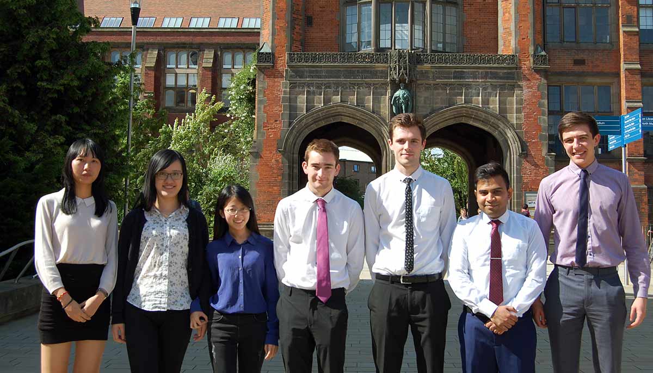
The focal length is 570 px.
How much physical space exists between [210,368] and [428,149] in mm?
36984

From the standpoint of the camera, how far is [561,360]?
13.0 ft

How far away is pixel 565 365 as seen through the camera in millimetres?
3951

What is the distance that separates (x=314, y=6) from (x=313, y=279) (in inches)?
714

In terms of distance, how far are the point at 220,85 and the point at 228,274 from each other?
39.0 m

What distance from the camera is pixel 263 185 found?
19109 millimetres

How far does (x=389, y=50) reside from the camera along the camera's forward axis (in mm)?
19719

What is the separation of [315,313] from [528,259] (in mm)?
1498

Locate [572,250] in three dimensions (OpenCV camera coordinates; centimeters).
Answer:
(171, 45, 398)

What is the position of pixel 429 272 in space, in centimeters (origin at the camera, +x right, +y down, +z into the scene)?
(71, 60, 394)

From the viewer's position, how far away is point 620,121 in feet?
41.5

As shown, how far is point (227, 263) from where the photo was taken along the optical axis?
158 inches

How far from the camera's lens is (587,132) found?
4.05 metres

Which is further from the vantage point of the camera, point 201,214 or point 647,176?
point 647,176

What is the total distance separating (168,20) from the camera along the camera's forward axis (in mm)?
44219

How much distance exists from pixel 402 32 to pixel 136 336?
17.9m

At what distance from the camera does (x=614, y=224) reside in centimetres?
398

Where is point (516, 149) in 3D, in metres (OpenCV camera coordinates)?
(6.33, -1.24, 18.98)

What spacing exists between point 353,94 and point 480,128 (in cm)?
454

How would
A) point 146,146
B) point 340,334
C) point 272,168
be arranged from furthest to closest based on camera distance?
1. point 146,146
2. point 272,168
3. point 340,334

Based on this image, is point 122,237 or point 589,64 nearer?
point 122,237

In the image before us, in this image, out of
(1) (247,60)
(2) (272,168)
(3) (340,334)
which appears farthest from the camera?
(1) (247,60)

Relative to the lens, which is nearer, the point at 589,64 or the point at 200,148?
the point at 589,64
